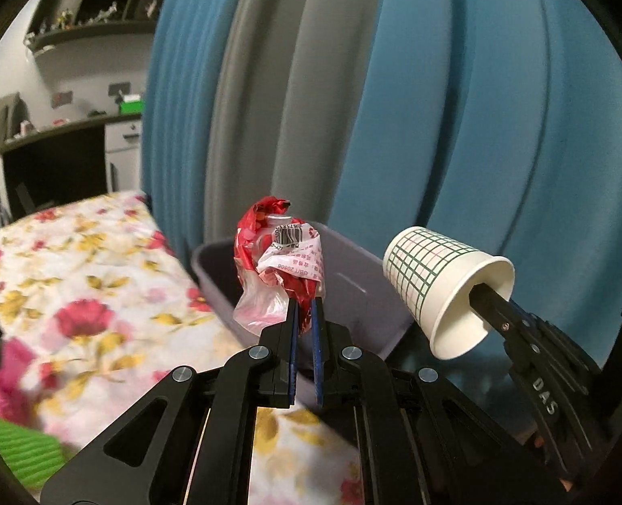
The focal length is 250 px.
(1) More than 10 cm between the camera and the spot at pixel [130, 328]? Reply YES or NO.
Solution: YES
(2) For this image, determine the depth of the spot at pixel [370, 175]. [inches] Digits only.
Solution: 12.8
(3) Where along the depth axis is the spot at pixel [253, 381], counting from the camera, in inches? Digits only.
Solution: 2.6
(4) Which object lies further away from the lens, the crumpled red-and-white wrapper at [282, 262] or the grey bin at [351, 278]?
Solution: grey bin
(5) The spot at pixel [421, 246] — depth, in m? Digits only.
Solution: 0.136
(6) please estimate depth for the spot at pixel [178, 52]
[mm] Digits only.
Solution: 498
